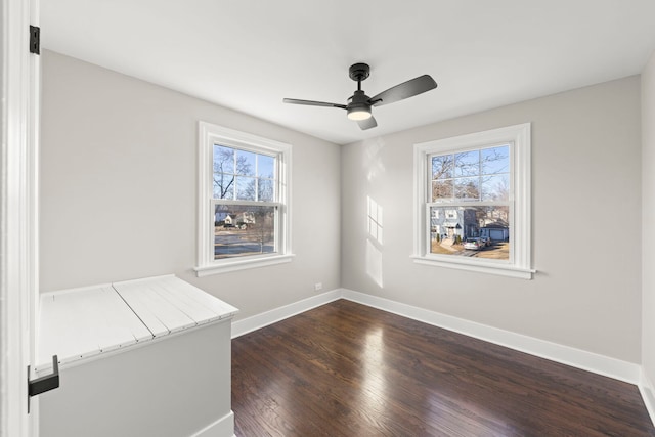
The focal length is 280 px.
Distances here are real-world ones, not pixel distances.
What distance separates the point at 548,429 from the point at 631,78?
2.84 m

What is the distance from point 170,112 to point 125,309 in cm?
182

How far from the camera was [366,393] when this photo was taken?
2.16 m

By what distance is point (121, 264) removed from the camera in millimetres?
2354

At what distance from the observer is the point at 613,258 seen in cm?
243

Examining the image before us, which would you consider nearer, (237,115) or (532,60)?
(532,60)

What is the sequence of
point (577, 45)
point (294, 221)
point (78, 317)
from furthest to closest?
point (294, 221) > point (577, 45) > point (78, 317)

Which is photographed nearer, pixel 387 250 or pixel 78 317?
pixel 78 317

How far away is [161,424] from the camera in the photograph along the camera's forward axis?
1469 mm

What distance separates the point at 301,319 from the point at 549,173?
3.18 metres

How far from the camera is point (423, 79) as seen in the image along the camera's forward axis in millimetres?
1824

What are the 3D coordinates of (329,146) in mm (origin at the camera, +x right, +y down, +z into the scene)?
(24, -1119, 4352)

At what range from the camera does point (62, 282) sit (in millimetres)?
2088

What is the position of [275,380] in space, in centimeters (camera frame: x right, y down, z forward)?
(-43, 135, 233)

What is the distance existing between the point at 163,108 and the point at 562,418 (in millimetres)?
4038

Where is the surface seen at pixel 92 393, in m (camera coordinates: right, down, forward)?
(-1.08, 0.80, 1.28)

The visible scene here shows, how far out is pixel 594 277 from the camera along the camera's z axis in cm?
251

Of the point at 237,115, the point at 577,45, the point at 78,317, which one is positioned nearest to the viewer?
the point at 78,317

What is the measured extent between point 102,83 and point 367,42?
2133 millimetres

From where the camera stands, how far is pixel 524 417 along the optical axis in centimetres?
194

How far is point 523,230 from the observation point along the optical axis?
2.88m

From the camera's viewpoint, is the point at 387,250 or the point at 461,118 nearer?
the point at 461,118

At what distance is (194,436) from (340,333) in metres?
1.88
